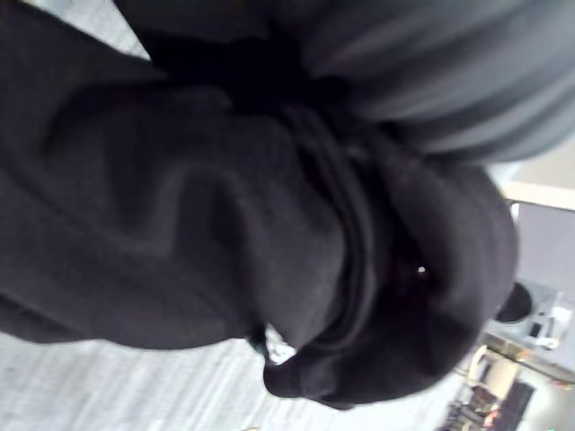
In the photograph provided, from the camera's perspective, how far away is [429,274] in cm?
5.8

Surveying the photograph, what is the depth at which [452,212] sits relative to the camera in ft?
0.175

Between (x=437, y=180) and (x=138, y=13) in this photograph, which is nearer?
(x=437, y=180)

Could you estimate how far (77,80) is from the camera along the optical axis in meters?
0.051

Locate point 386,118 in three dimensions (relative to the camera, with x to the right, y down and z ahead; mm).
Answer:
(18, -21, 55)

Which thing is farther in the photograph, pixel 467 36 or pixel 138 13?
pixel 138 13

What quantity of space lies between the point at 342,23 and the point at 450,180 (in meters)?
0.036

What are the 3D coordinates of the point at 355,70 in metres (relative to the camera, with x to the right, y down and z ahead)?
(0.011, -0.028, 0.050)

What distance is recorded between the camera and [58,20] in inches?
2.63

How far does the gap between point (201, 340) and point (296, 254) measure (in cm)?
3.3

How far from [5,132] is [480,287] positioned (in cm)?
9.3

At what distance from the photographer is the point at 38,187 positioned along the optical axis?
0.049 metres

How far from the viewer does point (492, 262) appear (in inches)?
2.22

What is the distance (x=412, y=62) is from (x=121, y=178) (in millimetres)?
58

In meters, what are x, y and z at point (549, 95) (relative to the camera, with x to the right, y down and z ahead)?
(0.044, -0.022, 0.047)

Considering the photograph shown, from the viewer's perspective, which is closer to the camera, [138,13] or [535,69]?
[535,69]

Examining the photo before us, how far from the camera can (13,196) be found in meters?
0.048

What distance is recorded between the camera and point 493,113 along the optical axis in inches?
1.93

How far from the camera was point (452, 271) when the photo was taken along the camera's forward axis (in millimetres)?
54
